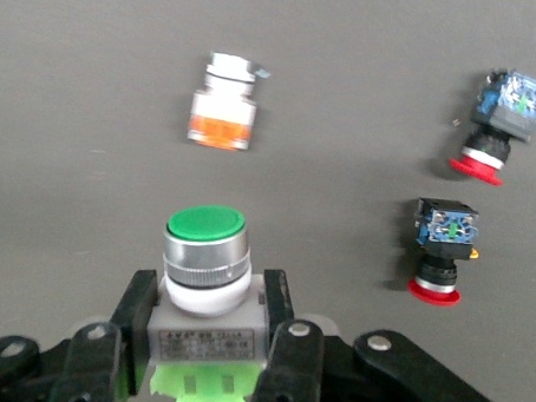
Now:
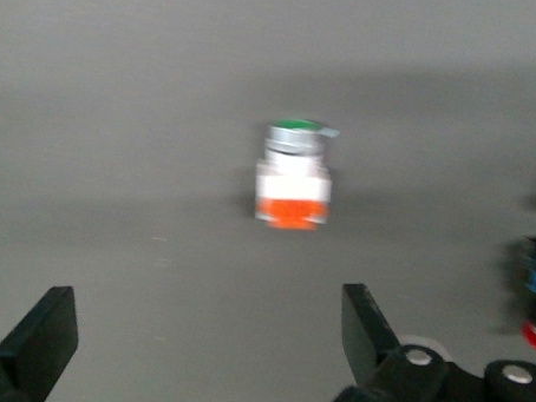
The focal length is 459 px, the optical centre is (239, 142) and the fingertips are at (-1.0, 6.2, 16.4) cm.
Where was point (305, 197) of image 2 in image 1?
[233, 120]
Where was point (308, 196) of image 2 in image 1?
[236, 120]
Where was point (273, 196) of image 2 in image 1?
[205, 114]
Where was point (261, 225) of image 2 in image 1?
[192, 143]
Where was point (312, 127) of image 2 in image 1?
[248, 61]
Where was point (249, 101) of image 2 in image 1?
[199, 36]
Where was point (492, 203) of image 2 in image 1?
[392, 160]
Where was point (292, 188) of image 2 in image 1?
[222, 109]
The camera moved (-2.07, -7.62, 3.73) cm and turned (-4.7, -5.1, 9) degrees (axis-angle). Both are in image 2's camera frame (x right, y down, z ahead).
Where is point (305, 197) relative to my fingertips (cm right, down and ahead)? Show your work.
Same point in image 1: (233, 120)
Lens distortion: small
Without the rotation = (233, 120) rotated by (4.7, 5.1, -9) degrees = (268, 80)
Shift in y = 80 - 197 = -117 px
Pixels from centre = 80 - 142 = -62 px
Depth = (focal length · move down - pixels from centre · move ahead) / shift = (459 · (-7.62) - (-62) · 3.73) / (-117) = (-3497.58 - (-231.26)) / (-117) = -3266.32 / (-117) = 27.9 cm
Right of the camera = (x - centre x) · depth / focal length = (305 - 239) · 27.9 / 459 = 4.0 cm
Down from the camera = (y - centre y) · depth / focal length = (197 - 142) · 27.9 / 459 = 3.3 cm
Offset = (right, down, depth) - fingertips = (4.0, 3.3, 27.9) - (-1.0, 6.2, 16.4) = (5.0, -2.9, 11.5) cm
Between the fingers? no
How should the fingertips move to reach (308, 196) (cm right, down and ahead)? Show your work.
Same point in image 1: (236, 120)
Lens distortion: small
Without the rotation = (236, 120) rotated by (4.7, 5.1, -9) degrees = (271, 80)
Shift in y = 80 - 196 = -116 px
Pixels from centre = 80 - 142 = -62 px
Depth = (focal length · move down - pixels from centre · move ahead) / shift = (459 · (-7.62) - (-62) · 3.73) / (-116) = (-3497.58 - (-231.26)) / (-116) = -3266.32 / (-116) = 28.2 cm
Right of the camera = (x - centre x) · depth / focal length = (308 - 239) · 28.2 / 459 = 4.2 cm
Down from the camera = (y - centre y) · depth / focal length = (196 - 142) · 28.2 / 459 = 3.3 cm
Offset = (right, down, depth) - fingertips = (4.2, 3.3, 28.2) - (-1.0, 6.2, 16.4) = (5.2, -2.9, 11.8) cm
Between the fingers? no
